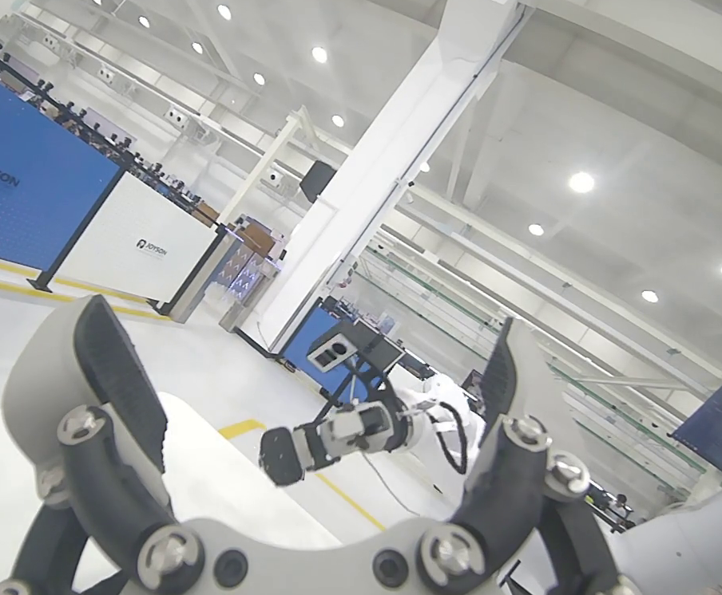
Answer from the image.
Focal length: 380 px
- Range to the surface at (x=584, y=201)? Roughly is fine. Say it as you would aloud.
- five hundred thirteen centimetres
- Is the surface at (x=511, y=393) out past 6 centimetres from the camera?
- yes
- Check if the surface at (x=509, y=344) is closer to camera than the surface at (x=290, y=208).
- yes
